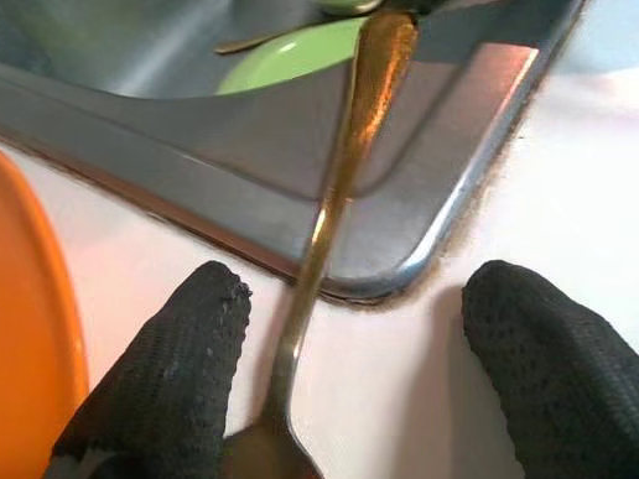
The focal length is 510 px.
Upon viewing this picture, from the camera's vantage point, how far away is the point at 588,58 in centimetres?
14.6

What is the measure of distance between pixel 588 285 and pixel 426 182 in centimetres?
4.5

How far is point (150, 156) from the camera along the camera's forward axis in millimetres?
163

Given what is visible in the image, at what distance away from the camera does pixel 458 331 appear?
0.108 m

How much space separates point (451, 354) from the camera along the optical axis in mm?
106

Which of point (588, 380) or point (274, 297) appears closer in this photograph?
point (588, 380)

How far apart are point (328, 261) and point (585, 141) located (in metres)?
0.075

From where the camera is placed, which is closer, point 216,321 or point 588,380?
point 588,380

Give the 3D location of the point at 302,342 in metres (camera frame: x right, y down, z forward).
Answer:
(-0.004, 0.024, 0.115)

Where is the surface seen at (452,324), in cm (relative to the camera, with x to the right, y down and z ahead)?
(2.9, 1.9, 11.0)

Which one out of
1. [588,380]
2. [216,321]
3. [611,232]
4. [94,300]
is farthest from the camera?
[94,300]

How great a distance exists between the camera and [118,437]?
60 millimetres

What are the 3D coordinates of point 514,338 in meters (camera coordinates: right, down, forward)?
(0.032, 0.016, 0.082)

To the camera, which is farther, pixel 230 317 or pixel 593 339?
pixel 230 317

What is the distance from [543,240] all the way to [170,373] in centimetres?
9.1

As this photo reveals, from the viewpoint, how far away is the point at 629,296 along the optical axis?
0.353 feet

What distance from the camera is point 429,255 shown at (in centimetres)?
11.9

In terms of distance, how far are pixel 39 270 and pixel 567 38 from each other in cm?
16.5

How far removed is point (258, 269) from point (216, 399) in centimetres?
4.9

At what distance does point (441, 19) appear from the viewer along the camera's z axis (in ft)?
0.544

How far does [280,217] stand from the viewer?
13.4 cm

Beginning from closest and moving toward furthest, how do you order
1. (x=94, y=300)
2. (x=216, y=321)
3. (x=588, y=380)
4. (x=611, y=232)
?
(x=588, y=380) → (x=216, y=321) → (x=611, y=232) → (x=94, y=300)

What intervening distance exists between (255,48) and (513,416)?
482 mm
